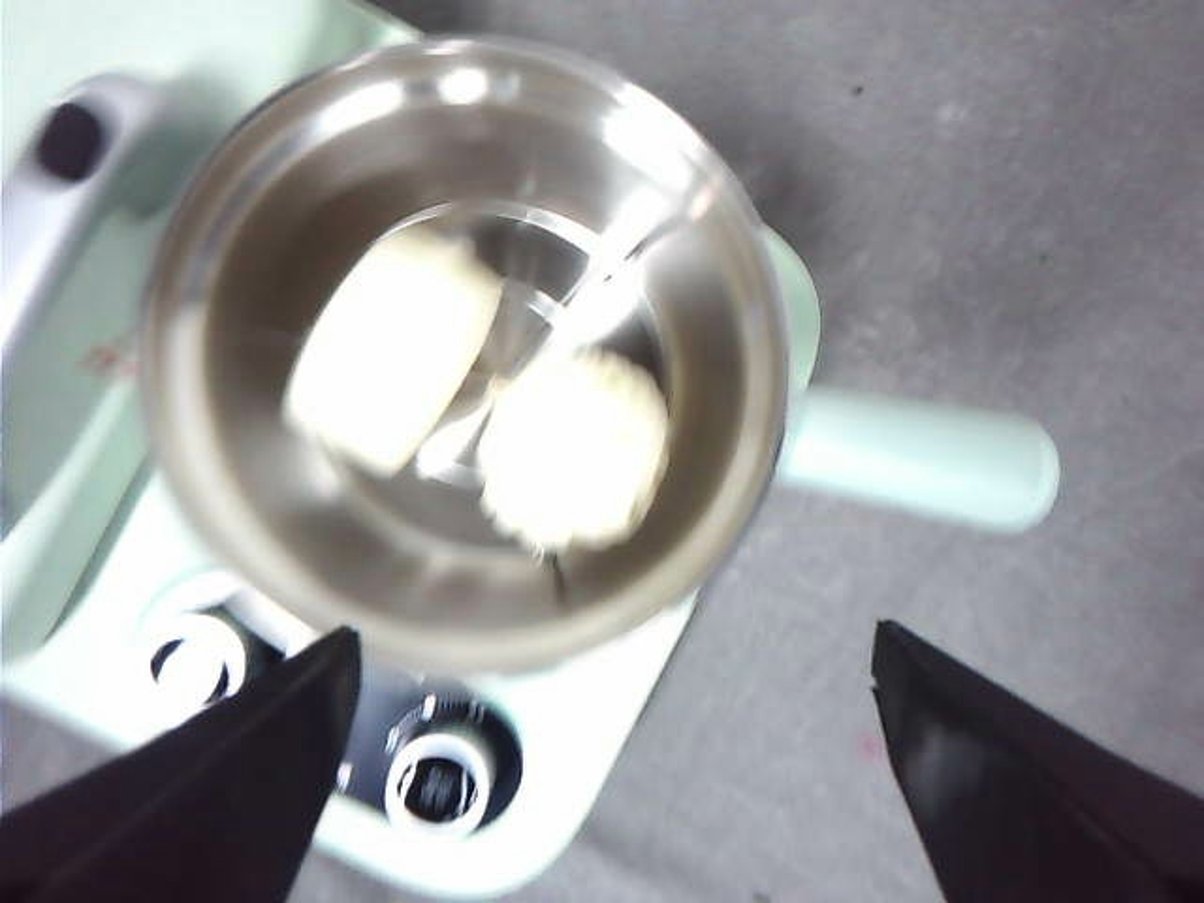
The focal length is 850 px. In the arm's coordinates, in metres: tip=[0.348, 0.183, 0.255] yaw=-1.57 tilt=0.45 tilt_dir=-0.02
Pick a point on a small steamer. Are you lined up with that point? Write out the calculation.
Small steamer: at (473, 339)
Spot straight below the gripper: (614, 597)
Offset right in the picture ≈ -0.038 m
Offset up in the picture ≈ 0.065 m
Picture right, in the arm's axes = (cos(yaw), sin(yaw)) = (cos(-1.57), sin(-1.57)) = (0.001, -1.000)
Picture up, in the arm's axes = (-sin(yaw), cos(yaw)) = (1.000, 0.001)
Move = offset right × picture right + offset up × picture up = -0.038 × (0.001, -1.000) + 0.065 × (1.000, 0.001) = (0.065, 0.038) m
Target = tip + move = (0.348, 0.183) + (0.065, 0.038) = (0.413, 0.221) m
Distance to move = √(0.065² + 0.038²) = 0.075 m
Lined up (within 0.02 m)? 0.075 ≥ 0.02, so no
